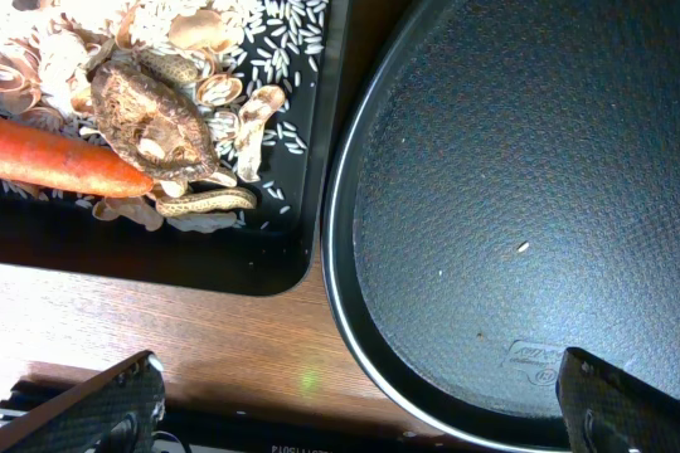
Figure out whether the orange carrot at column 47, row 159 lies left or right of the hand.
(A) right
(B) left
(B)
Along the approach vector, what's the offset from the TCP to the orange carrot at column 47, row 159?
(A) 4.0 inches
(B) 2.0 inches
(A)
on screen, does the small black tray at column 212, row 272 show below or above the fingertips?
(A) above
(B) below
(A)
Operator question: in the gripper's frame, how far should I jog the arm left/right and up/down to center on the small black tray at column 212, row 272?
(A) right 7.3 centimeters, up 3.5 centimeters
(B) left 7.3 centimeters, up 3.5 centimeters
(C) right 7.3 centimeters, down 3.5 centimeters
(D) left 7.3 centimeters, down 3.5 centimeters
(D)
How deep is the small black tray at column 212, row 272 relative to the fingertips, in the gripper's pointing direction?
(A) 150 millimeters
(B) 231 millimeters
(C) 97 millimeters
(C)
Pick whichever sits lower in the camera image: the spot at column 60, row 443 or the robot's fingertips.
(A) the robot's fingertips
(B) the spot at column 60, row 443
(B)
